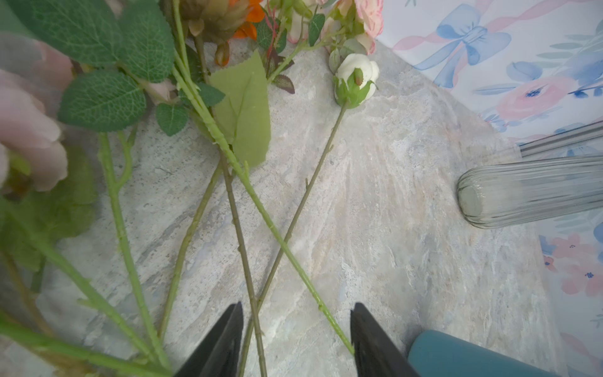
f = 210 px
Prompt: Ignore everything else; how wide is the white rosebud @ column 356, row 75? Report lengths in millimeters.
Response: 50 millimeters

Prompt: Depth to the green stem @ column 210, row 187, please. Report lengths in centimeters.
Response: 16.9 centimeters

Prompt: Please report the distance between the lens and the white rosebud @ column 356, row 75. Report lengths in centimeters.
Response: 23.7 centimeters

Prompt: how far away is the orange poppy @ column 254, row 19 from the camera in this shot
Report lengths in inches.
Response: 7.0 inches

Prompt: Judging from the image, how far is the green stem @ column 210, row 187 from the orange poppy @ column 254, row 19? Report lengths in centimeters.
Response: 13.9 centimeters

